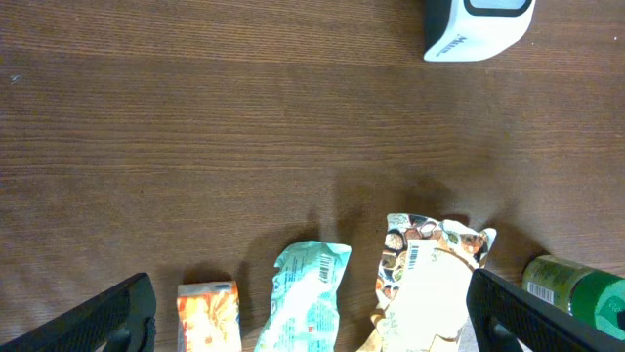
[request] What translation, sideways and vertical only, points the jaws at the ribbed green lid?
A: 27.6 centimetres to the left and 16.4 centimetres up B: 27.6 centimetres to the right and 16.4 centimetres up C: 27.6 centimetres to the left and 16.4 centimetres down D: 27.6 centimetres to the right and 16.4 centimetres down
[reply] D
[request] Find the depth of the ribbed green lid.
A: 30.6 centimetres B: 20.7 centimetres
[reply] A
